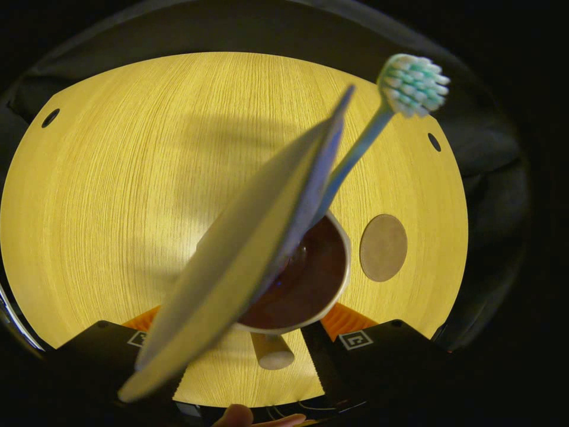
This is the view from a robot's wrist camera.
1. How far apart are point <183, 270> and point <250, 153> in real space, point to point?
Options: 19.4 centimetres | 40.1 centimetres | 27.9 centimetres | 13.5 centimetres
19.4 centimetres
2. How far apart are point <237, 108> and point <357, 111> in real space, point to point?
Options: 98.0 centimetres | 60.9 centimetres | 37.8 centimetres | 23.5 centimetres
23.5 centimetres
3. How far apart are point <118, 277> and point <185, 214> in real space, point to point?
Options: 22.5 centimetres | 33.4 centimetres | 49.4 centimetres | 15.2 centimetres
15.2 centimetres
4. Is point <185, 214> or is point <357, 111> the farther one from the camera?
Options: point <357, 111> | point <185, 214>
point <357, 111>
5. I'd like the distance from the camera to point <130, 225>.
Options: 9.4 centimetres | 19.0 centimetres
19.0 centimetres
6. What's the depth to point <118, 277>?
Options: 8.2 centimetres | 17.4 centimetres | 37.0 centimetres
17.4 centimetres
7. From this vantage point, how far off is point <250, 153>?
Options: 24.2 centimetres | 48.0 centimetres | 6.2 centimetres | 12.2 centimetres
24.2 centimetres
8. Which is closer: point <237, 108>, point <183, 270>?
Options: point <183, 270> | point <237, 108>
point <183, 270>
